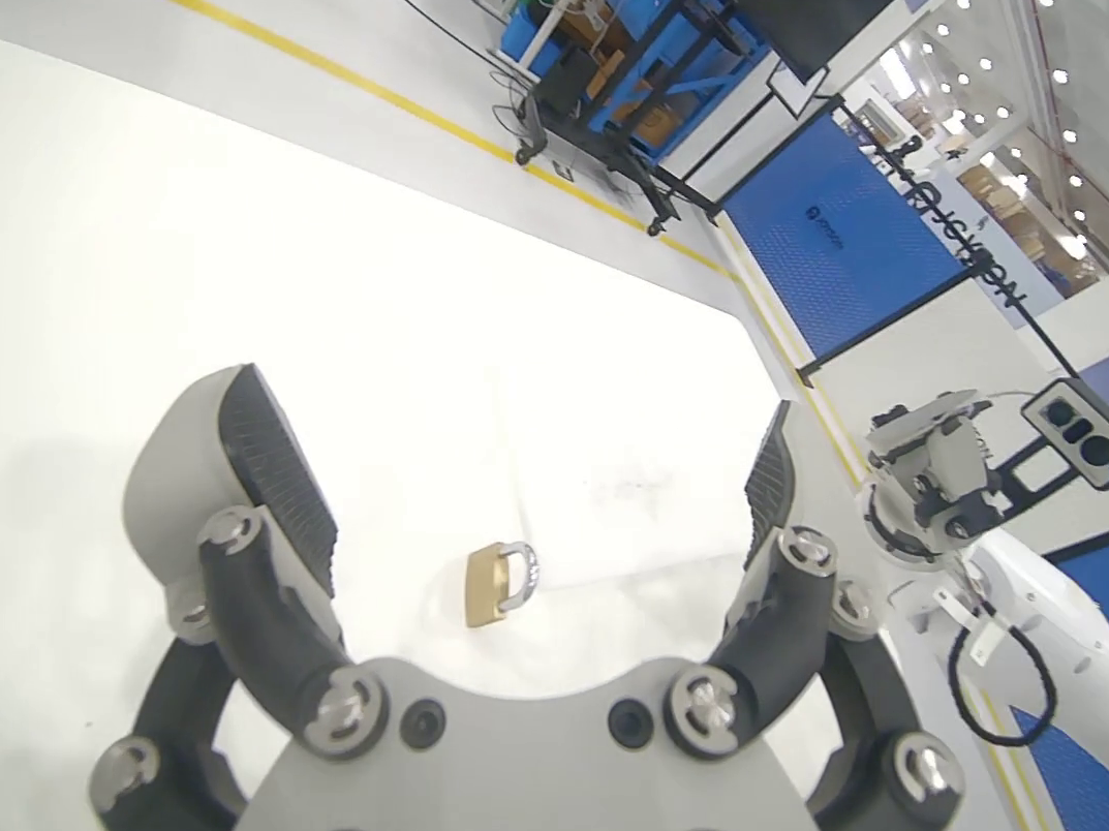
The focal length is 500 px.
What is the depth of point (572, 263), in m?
0.605
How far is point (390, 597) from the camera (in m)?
0.283
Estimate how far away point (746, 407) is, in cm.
72.6
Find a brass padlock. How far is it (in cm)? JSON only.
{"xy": [487, 565], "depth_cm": 30.5}
